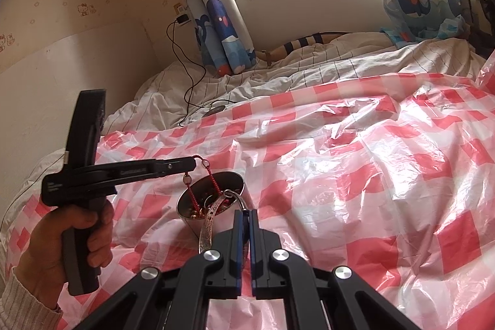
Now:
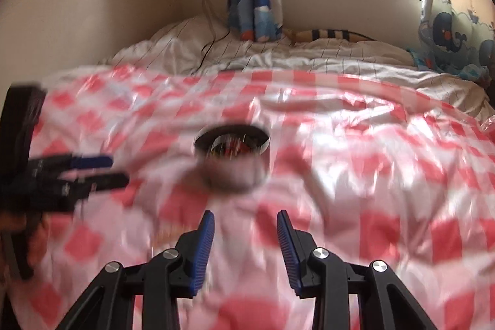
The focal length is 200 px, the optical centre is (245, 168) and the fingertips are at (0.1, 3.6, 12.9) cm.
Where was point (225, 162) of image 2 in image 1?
[206, 219]
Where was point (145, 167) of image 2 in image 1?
[145, 232]
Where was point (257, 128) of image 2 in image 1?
[235, 174]
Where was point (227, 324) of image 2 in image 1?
out of view
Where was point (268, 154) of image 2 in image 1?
[249, 200]
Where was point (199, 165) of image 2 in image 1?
[188, 223]
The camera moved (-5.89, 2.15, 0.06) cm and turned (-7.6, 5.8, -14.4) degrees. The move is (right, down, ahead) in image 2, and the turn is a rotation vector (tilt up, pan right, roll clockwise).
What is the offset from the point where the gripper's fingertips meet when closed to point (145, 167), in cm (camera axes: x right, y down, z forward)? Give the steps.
In image 1: (145, 232)
Lens distortion: too large to triangulate
Depth by eye: about 28.9 cm
Right of the camera: about -15.9 cm
Down from the camera: about -0.1 cm
From the fingertips = (right, down, depth) - fingertips = (-15.9, -0.1, 28.9) - (0.1, 3.6, 12.9) = (-16.0, -3.7, 16.0) cm
Between the fingers? no
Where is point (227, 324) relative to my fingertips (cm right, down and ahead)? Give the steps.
In image 1: out of view, so can't triangulate
Depth by eye: about 12.1 cm
Right of the camera: about -1.4 cm
Down from the camera: about 12.3 cm
From the fingertips = (right, down, depth) - fingertips = (-1.4, 12.3, 12.1) - (0.1, 3.6, 12.9) = (-1.5, 8.7, -0.8) cm
Between the fingers? no
